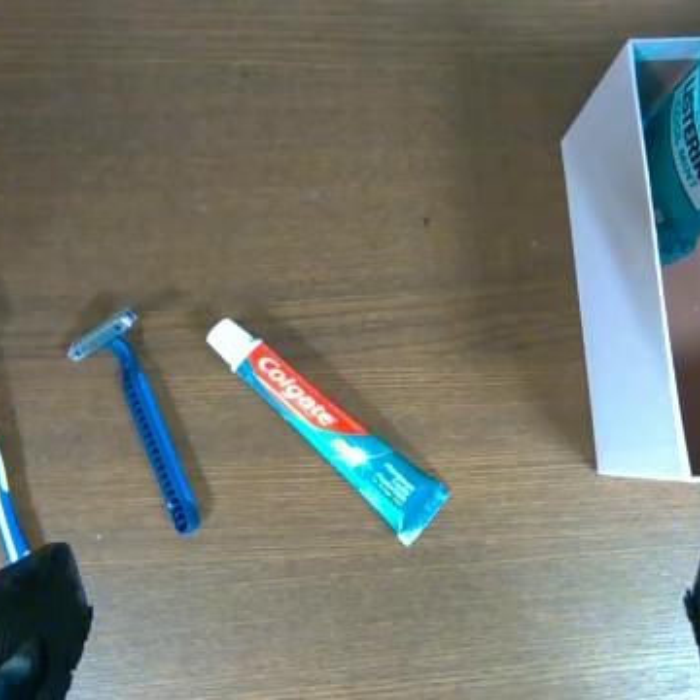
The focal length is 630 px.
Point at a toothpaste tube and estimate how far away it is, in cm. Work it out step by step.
Position in the image: (399, 489)
Edges: (231, 319), (429, 519)
Size in pixels = sqrt((429 - 231)**2 + (519 - 319)**2) = 281 px
Actual size ~ 14.1 cm
Distance = focal length * actual size / size in pixels = 630 * 14.1 / 281 = 31.6 cm
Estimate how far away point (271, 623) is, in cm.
31.2
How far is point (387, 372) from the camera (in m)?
0.335
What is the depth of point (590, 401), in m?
0.339
